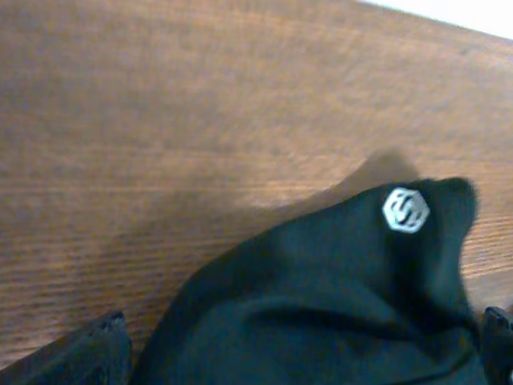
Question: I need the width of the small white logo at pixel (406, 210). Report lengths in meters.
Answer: I'd estimate 0.020 meters.

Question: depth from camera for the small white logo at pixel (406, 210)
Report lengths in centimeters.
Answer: That's 15.2 centimeters.

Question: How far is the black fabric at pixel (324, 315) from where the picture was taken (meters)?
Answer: Looks like 0.134 meters.

